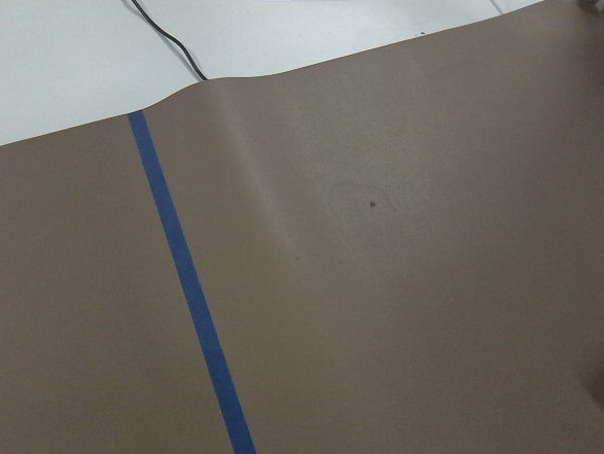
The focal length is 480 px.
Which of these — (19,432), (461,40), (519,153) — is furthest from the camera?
(461,40)

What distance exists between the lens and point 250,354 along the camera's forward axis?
0.257 metres

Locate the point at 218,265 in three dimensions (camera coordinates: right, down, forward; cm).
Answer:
(-4.8, 2.2, 27.6)

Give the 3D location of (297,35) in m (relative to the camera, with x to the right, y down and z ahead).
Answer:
(-0.004, -0.200, 0.502)

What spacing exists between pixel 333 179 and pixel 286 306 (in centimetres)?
8.9

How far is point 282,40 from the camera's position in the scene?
0.497 meters

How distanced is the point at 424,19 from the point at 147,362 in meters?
0.462

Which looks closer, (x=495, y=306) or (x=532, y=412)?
(x=532, y=412)

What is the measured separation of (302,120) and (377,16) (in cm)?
26.6

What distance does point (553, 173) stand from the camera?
0.322 metres

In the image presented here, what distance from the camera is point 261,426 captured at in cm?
24.3

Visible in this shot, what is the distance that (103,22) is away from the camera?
48.7cm

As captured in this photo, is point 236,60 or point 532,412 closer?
point 532,412

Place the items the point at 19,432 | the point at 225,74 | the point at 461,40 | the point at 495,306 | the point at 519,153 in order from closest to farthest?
the point at 19,432
the point at 495,306
the point at 519,153
the point at 461,40
the point at 225,74

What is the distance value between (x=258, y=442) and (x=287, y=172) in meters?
0.159

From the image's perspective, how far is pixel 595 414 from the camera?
0.258m

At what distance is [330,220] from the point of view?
295 mm

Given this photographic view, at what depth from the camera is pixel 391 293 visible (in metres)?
0.278

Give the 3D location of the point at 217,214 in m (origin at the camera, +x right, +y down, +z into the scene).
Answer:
(-0.051, -0.007, 0.290)

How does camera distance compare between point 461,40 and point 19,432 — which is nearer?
point 19,432

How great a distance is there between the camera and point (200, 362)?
0.831ft

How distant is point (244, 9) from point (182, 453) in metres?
0.441

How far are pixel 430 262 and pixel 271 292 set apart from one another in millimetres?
98
